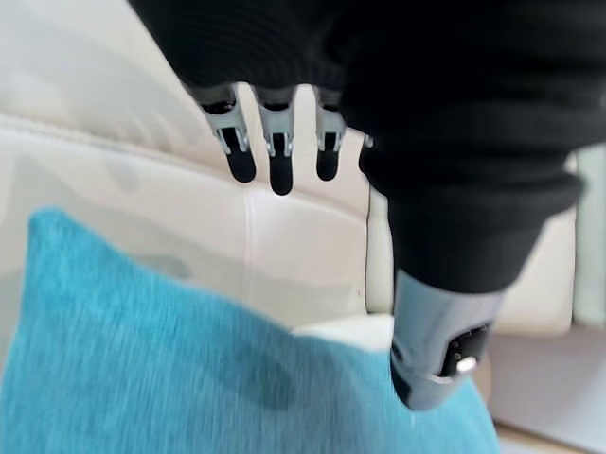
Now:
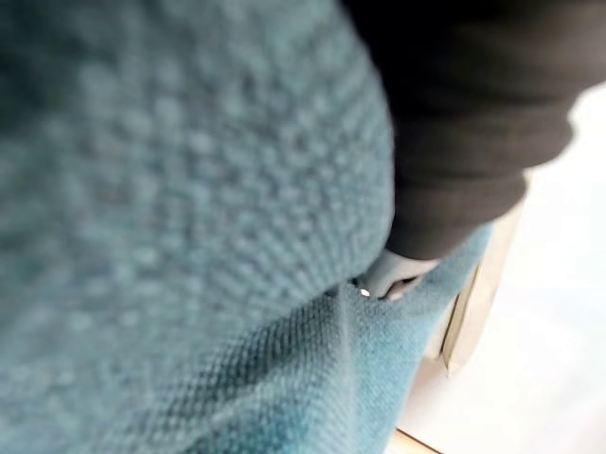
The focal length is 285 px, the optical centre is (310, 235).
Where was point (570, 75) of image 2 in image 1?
moved
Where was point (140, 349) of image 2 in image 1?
out of view
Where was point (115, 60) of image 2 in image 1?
out of view
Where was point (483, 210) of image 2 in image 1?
moved
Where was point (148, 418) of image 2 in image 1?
out of view
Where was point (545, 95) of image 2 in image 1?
moved
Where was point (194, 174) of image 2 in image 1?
out of view
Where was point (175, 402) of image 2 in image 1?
out of view
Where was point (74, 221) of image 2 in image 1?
out of view
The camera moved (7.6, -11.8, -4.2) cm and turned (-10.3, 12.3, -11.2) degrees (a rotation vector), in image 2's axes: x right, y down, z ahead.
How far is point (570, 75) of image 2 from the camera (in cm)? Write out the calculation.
Match in image 1: it moved, so can't triangulate
Estimated depth ~ 4.7 cm
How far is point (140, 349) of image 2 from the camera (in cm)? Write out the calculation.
Match in image 1: out of view, so can't triangulate
Estimated depth ~ 5.7 cm
